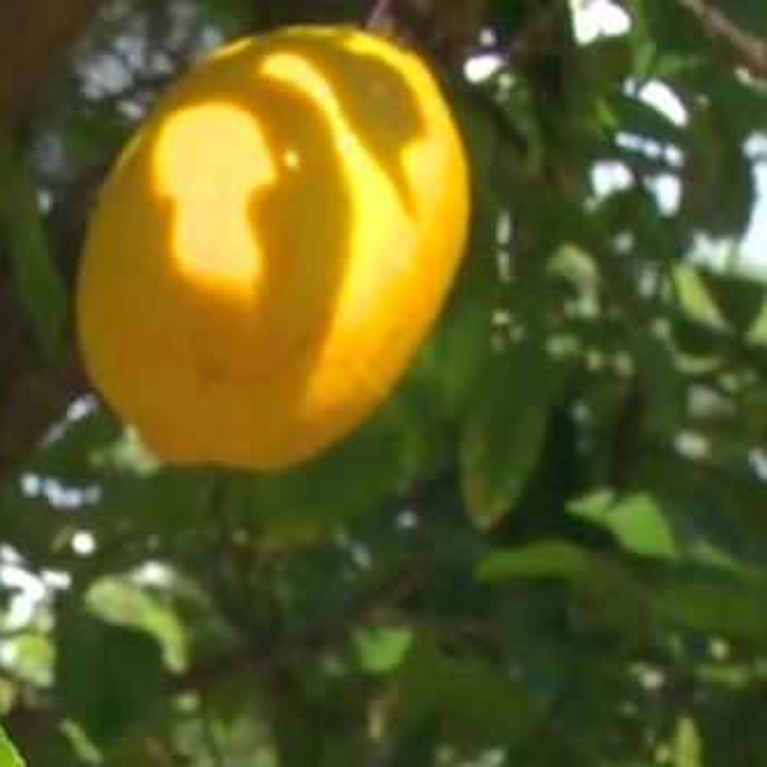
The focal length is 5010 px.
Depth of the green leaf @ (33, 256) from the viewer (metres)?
1.166 metres
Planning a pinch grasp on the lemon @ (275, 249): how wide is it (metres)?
0.070 metres
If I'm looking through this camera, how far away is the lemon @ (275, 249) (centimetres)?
100.4 centimetres
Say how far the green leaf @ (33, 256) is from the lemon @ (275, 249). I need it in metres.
0.170 metres
